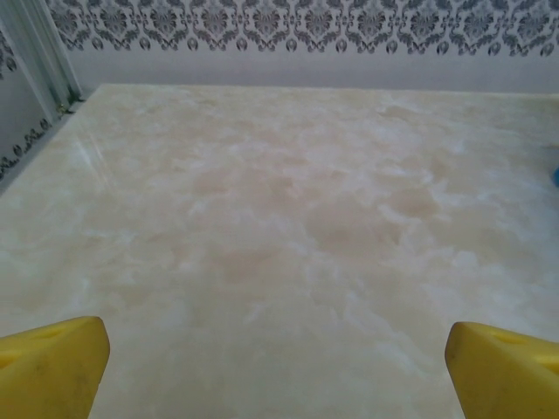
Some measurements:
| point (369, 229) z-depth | 26.4 cm |
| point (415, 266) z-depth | 23.9 cm |
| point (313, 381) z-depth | 18.8 cm |
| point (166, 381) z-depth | 18.8 cm |
